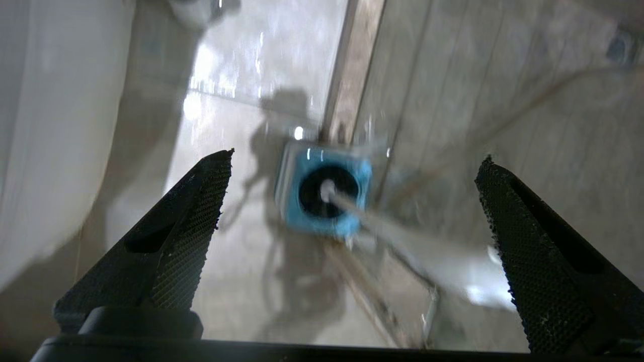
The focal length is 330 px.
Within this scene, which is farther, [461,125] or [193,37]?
[461,125]

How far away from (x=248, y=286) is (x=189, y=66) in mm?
384

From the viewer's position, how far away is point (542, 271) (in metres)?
0.08

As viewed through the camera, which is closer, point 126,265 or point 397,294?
point 126,265

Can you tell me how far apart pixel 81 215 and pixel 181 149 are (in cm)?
17.6

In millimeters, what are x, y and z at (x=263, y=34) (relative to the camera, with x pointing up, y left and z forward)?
(228, 93, 511)

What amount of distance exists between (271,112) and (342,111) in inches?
4.61

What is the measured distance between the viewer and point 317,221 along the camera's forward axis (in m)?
0.42

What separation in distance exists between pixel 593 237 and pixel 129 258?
102.8 centimetres

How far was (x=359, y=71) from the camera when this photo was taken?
1.672 ft

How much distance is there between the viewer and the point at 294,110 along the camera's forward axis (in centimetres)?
54.7

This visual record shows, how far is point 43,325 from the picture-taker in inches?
20.22

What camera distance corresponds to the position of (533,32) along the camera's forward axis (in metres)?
0.62

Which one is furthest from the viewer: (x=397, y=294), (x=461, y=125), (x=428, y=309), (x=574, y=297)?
(x=461, y=125)

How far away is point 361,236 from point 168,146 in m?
0.33

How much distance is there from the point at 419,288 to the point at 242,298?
38.5 cm

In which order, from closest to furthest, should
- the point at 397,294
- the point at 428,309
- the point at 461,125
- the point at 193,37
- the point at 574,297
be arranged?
1. the point at 574,297
2. the point at 428,309
3. the point at 397,294
4. the point at 193,37
5. the point at 461,125

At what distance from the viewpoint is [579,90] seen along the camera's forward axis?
2.259 ft

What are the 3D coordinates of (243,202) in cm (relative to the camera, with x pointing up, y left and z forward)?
(-3.9, 13.6, 55.9)

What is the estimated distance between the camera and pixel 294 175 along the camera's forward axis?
398 mm

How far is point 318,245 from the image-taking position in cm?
60.9

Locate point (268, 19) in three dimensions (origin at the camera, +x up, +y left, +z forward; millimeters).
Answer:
(250, 84, 509)

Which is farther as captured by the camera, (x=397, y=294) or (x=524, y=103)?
(x=524, y=103)
